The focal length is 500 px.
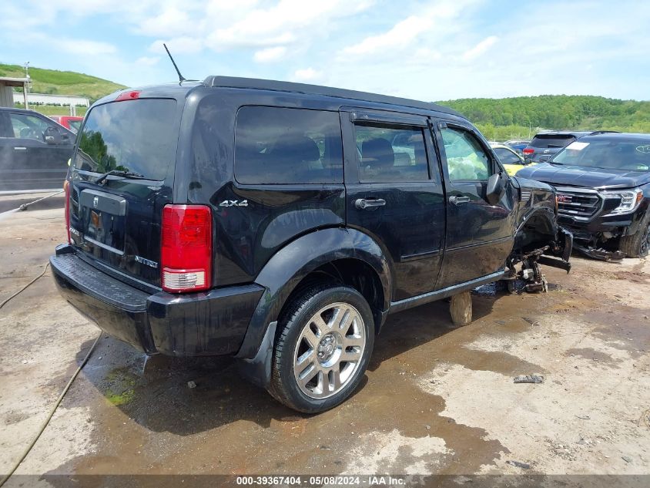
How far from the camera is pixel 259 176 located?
2720mm

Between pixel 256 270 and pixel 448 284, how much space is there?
194cm

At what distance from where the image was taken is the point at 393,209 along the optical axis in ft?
11.1

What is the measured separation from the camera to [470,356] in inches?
160

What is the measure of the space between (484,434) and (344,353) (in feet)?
3.18

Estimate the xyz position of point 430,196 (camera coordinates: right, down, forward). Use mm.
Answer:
(783, -353, 3672)

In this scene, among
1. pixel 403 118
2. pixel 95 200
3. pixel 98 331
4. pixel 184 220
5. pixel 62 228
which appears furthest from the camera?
pixel 62 228

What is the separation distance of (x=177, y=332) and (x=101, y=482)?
2.77 ft

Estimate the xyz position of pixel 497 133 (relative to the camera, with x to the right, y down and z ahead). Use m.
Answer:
(18.12, -11.54, 52.05)

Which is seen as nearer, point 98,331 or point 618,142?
point 98,331

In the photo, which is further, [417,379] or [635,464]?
[417,379]

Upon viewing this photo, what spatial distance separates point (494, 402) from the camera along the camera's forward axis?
334 cm

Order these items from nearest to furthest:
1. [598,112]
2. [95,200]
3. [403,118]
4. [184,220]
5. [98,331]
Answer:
[184,220]
[95,200]
[403,118]
[98,331]
[598,112]

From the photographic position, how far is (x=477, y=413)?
3204 millimetres

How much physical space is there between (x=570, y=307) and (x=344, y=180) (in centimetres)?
347

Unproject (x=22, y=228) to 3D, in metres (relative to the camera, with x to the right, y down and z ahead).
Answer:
(-4.85, -0.25, 7.96)

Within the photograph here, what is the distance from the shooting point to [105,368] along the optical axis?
368 cm

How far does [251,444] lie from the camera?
2840mm

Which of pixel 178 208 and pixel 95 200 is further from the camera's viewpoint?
pixel 95 200

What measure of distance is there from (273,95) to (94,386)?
7.60 feet

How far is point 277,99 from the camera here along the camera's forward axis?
2.86 m

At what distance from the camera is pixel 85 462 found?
265 cm

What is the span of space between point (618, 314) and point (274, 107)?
4.30 meters
